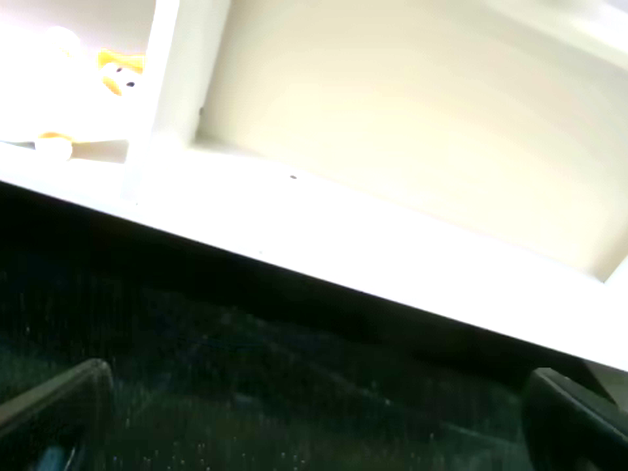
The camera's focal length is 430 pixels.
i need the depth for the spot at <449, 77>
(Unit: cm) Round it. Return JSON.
{"estimate_cm": 45}
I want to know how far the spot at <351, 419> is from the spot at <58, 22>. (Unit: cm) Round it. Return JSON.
{"estimate_cm": 45}
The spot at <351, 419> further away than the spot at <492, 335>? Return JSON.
{"estimate": false}
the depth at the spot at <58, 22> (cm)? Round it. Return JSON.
{"estimate_cm": 41}
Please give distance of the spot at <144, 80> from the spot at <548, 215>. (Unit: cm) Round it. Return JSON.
{"estimate_cm": 47}
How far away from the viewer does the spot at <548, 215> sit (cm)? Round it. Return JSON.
{"estimate_cm": 52}
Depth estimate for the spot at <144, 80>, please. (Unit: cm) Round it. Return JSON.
{"estimate_cm": 27}
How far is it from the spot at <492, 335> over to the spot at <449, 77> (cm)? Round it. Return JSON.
{"estimate_cm": 30}
